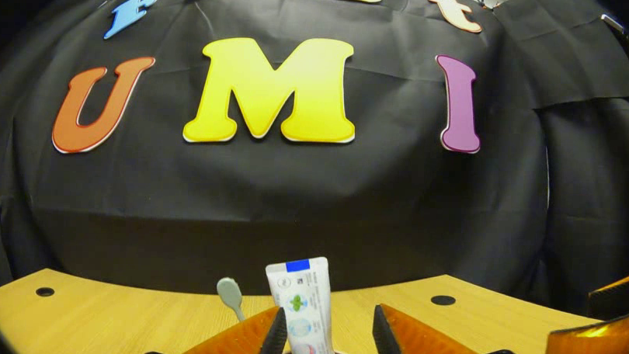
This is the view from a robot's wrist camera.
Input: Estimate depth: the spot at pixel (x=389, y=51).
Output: roughly 21.3 inches
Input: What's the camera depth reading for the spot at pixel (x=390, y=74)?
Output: roughly 20.8 inches
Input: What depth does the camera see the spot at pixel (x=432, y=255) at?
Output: roughly 20.6 inches
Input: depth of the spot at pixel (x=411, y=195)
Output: roughly 20.1 inches
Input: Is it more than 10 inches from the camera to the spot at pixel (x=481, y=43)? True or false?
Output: true
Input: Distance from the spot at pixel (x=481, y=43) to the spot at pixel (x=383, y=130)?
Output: roughly 22.4 inches
